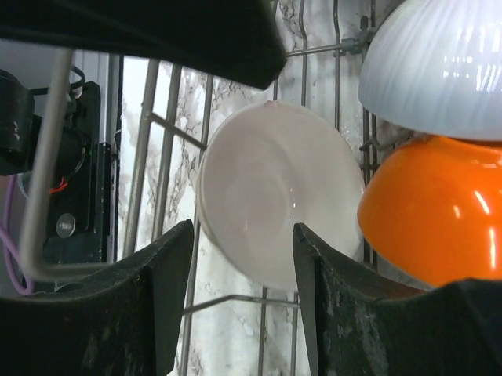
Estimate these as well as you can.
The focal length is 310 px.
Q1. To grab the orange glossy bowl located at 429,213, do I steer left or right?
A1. right

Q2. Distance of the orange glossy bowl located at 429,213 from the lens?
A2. 5.4 in

